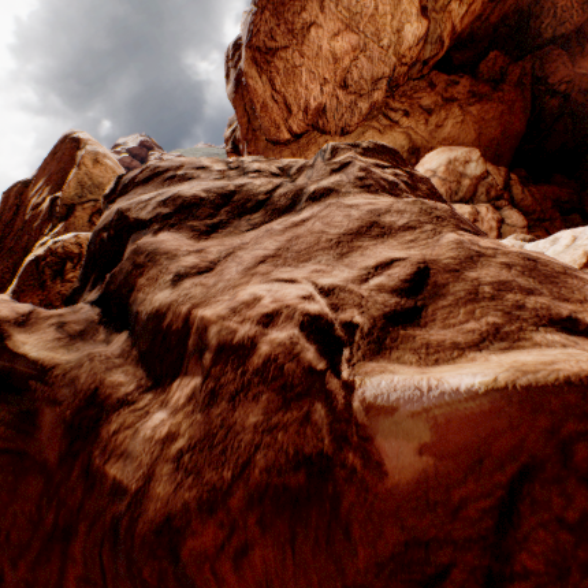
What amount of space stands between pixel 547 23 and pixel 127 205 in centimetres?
3267

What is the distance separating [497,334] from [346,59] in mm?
26562

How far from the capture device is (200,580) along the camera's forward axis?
5865 mm

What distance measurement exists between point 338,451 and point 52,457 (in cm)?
556

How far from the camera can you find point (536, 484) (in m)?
4.64

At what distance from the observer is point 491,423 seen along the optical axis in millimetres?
4738

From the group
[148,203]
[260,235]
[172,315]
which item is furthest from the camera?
[148,203]

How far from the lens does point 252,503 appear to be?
557 cm

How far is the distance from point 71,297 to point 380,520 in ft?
36.9

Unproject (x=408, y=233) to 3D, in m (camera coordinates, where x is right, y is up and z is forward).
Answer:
(2.27, 1.23, 8.45)

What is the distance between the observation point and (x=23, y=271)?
21702 mm

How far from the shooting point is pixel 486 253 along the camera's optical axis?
7.75m

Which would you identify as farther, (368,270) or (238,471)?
(368,270)

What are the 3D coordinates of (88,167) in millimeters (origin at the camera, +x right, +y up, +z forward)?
(-11662, 7322, 25092)

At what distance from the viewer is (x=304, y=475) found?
5346mm

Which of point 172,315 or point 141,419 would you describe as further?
point 172,315

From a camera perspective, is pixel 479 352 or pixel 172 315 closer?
pixel 479 352

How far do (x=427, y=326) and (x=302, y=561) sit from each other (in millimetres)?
3256

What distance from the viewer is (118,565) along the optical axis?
679 centimetres

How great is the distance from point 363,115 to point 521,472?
28.6 m

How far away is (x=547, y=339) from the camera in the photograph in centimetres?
581

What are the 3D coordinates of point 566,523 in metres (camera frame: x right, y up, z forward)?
(2.83, -2.34, 4.63)

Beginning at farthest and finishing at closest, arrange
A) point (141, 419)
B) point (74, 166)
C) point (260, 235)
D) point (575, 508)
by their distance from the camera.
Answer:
1. point (74, 166)
2. point (260, 235)
3. point (141, 419)
4. point (575, 508)
